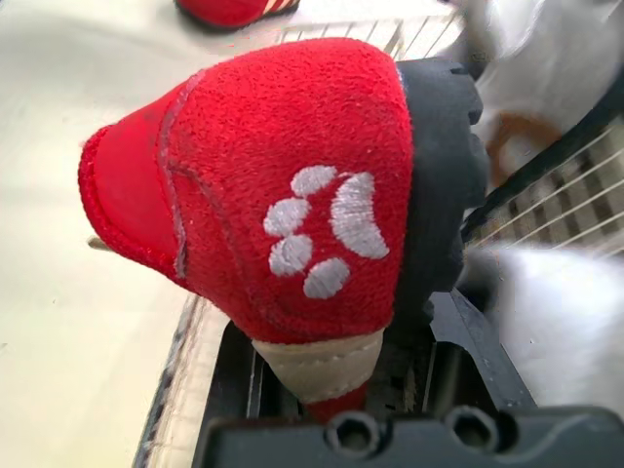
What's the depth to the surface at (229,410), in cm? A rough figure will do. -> Roughly 6 cm from the viewpoint.
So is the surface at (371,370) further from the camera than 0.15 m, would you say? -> No.
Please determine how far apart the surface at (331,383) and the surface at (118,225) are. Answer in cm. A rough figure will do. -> Just about 4 cm.
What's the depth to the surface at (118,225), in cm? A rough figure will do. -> It's about 6 cm away.
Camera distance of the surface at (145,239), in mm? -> The camera is 60 mm from the surface at (145,239).
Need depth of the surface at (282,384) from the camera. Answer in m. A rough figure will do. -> The depth is 0.06 m.
